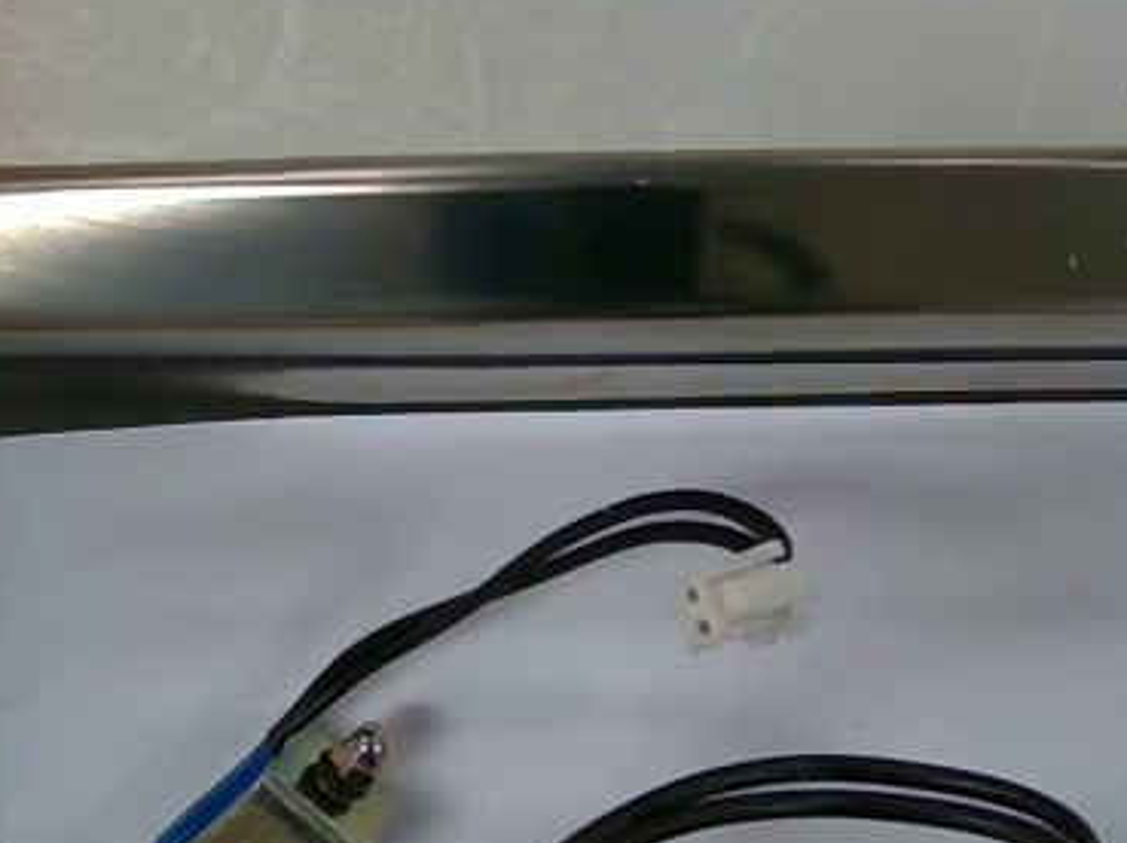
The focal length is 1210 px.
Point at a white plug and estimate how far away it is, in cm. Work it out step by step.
Position in the image: (762, 594)
Opposite edges: (683, 626), (808, 576)
Size in the image = sqrt((808 - 683)**2 + (626 - 576)**2) = 135 px
Real size ~ 1.4 cm
Distance = focal length * real size / size in the image = 1210 * 1.4 / 135 = 12.5 cm
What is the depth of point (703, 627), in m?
0.126
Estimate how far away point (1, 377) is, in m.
0.110
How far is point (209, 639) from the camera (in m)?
0.124
